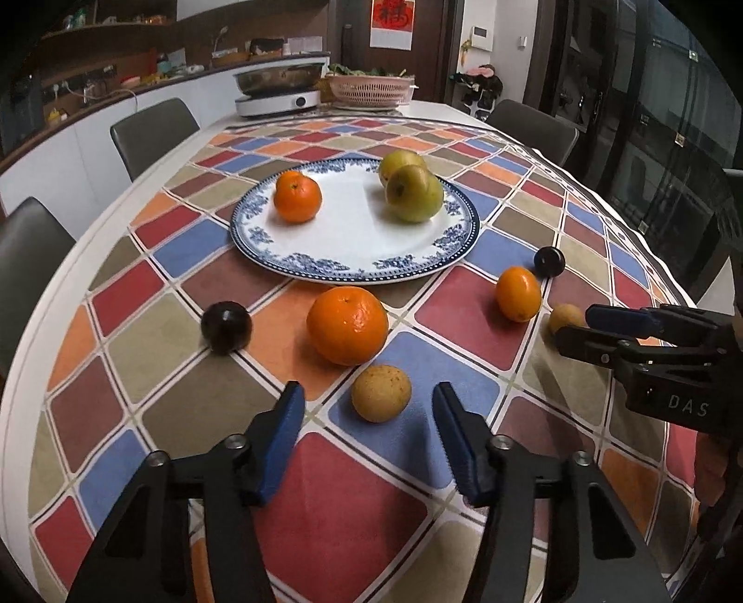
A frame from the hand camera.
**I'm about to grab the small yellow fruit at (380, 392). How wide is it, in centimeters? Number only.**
2.7

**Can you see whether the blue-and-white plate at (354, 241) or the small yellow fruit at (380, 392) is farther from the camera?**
blue-and-white plate

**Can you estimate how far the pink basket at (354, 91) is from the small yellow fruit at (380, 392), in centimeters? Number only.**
74.8

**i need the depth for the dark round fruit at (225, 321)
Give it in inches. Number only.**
5.3

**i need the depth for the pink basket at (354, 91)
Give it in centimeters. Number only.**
56.0

